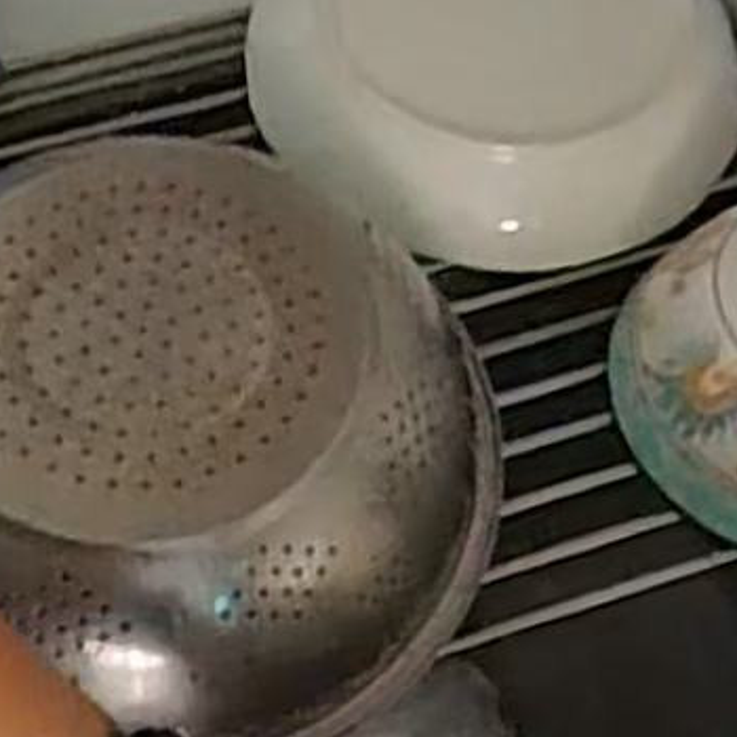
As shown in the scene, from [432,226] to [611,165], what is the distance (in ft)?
0.236

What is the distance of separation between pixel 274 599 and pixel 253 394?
6.1 cm

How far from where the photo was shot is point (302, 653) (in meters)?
0.469

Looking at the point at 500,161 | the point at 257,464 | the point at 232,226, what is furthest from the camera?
the point at 500,161

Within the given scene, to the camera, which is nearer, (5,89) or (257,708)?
(257,708)

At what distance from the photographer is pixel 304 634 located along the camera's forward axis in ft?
1.522

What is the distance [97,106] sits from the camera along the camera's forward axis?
625 millimetres

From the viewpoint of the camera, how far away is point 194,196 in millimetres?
503

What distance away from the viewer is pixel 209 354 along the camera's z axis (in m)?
0.472

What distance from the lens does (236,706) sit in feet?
1.546

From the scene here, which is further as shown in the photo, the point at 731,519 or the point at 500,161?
the point at 500,161

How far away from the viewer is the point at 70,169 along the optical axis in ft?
1.709

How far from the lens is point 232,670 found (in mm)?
460

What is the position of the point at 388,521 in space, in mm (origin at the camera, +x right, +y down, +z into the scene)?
(6, 46, 467)

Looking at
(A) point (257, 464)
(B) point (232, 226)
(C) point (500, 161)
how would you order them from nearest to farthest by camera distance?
(A) point (257, 464) → (B) point (232, 226) → (C) point (500, 161)

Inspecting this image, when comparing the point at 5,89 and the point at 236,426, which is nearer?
the point at 236,426

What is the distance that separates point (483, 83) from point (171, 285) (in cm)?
16.5

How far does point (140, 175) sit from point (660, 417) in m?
0.193

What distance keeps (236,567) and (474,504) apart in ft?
0.353

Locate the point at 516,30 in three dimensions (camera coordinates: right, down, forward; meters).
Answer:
(0.057, -0.130, 0.595)

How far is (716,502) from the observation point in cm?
52.4

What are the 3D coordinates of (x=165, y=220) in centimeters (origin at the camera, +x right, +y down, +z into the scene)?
(-6.5, -4.7, 49.7)

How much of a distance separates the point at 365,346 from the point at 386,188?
0.451ft
